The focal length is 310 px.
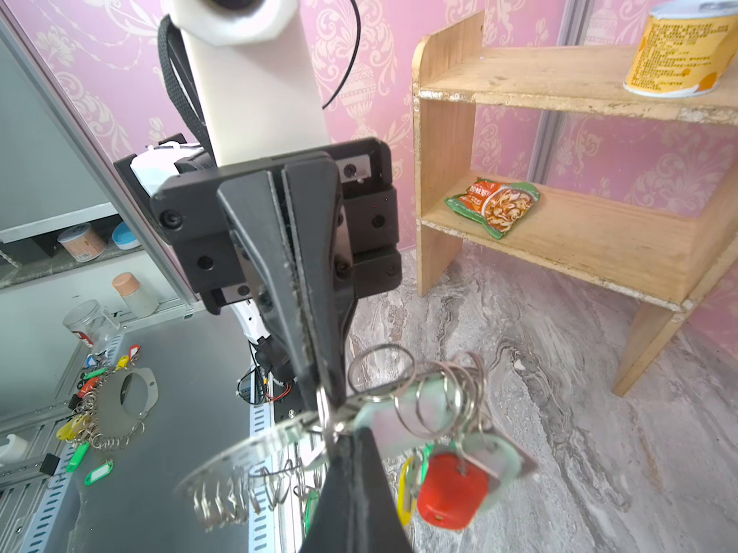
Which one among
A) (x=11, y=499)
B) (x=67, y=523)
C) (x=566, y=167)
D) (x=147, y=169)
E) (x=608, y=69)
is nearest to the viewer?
(x=147, y=169)

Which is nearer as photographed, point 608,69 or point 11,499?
point 608,69

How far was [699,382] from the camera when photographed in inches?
21.77

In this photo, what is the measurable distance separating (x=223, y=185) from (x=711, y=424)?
0.743m

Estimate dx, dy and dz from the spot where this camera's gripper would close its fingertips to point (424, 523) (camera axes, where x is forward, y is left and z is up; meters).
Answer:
(0.364, -0.084, -0.285)

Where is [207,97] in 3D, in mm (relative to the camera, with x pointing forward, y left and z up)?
(115, 62, 65)

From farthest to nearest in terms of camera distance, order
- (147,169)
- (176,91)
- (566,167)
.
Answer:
1. (566,167)
2. (147,169)
3. (176,91)

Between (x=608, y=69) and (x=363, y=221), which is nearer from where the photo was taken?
(x=363, y=221)

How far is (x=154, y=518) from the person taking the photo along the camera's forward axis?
19.58 inches

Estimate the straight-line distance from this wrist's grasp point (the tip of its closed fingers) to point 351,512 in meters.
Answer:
0.031

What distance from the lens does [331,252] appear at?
0.098 metres

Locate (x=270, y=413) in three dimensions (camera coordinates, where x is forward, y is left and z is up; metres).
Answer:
(0.597, 0.192, -0.247)

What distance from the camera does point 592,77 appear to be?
38.4cm

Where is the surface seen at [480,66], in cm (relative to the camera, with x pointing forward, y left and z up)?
(47.7, -16.8, 30.2)

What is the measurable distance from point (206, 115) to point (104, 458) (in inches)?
28.82

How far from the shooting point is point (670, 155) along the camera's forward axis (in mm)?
596

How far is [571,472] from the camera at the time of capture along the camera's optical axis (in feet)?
1.590

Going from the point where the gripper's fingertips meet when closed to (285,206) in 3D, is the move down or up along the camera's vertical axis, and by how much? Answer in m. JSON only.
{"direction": "up", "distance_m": 0.072}

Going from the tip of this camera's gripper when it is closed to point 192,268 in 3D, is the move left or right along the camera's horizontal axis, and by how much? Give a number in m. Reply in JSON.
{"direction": "left", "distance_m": 0.072}

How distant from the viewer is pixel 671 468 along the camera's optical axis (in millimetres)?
477

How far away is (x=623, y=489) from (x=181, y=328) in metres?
0.907

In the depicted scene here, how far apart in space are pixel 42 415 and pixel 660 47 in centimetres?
114.1

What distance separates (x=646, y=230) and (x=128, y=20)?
891mm

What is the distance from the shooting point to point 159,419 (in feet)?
2.008

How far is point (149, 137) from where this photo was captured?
0.591 meters

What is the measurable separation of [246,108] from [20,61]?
2.186 feet
